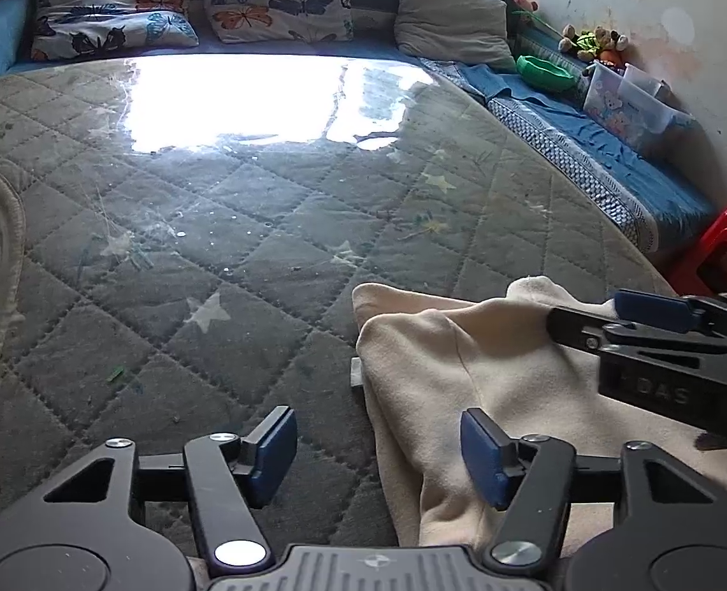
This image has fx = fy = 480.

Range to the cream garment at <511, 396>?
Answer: That's 192mm.
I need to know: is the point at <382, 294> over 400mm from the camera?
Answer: no
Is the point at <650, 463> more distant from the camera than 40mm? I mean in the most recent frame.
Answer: yes
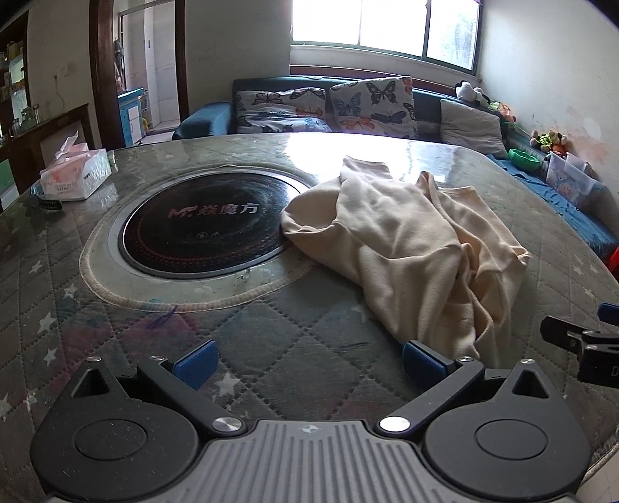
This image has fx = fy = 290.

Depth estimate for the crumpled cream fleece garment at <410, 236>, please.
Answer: Close to 232mm.
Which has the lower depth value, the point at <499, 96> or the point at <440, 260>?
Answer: Should be the point at <440, 260>.
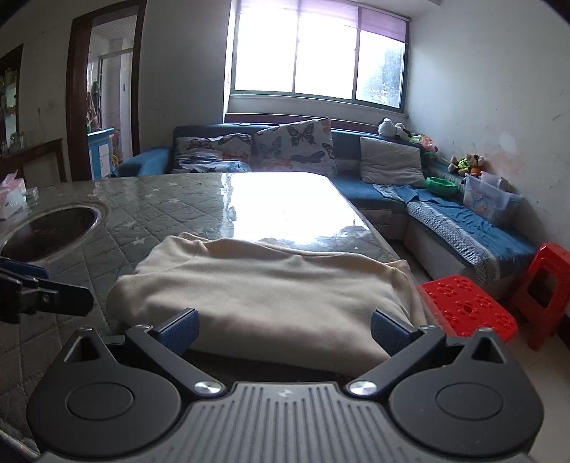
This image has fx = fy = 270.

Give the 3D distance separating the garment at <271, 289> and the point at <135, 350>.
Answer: roughly 157mm
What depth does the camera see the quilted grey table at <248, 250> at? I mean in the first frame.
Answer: Depth: 250mm.
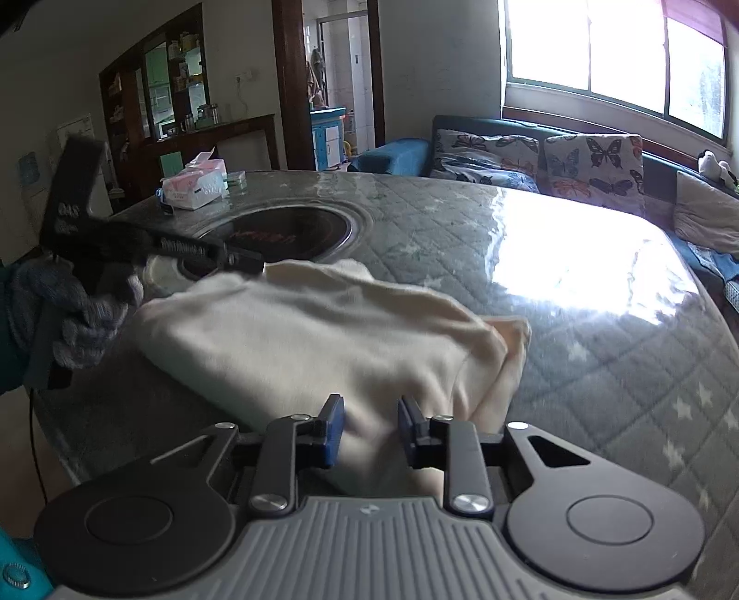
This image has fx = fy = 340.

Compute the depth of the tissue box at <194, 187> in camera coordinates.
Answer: About 551mm from the camera.
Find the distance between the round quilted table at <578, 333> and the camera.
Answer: The camera is 243mm from the round quilted table at <578, 333>.
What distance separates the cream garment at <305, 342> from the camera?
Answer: 220mm.
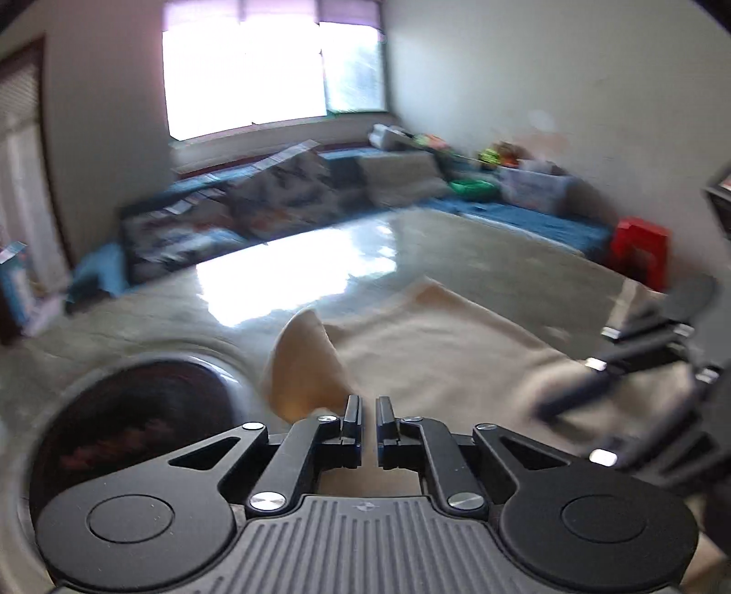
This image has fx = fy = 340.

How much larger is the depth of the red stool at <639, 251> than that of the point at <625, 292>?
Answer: Roughly 950mm farther from the camera.
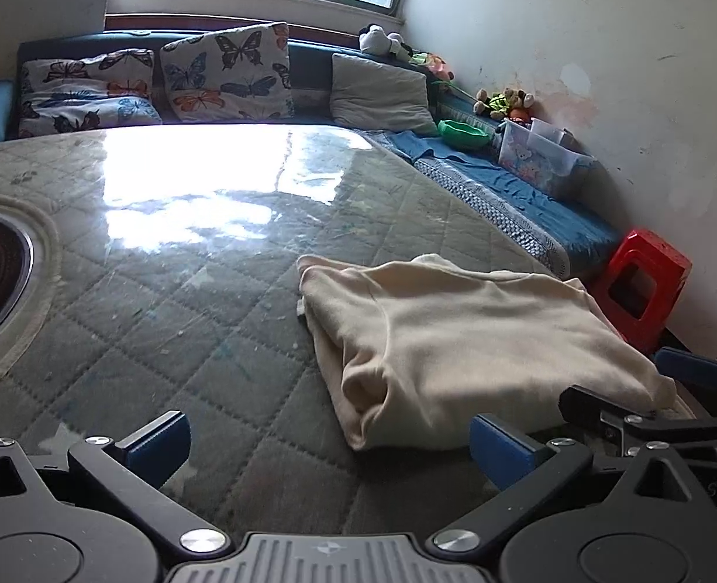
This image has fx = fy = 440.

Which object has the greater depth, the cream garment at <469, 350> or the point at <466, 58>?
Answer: The point at <466, 58> is the farther one.
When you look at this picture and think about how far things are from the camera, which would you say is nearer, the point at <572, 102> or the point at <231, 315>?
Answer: That's the point at <231, 315>.
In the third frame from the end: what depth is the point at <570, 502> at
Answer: It's about 48mm away.
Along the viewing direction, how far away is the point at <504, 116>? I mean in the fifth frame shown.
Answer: Maybe 1912mm.
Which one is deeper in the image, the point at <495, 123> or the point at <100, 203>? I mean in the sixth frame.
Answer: Looks like the point at <495, 123>.
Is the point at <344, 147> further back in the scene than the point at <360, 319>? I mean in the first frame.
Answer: yes
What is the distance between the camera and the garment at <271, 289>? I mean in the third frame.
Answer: Approximately 224mm.
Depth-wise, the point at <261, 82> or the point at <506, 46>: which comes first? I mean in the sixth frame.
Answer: It's the point at <261, 82>.
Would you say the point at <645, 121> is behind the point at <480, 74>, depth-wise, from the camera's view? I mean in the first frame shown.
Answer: no
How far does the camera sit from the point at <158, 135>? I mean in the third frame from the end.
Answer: Roughly 3291mm from the viewpoint.
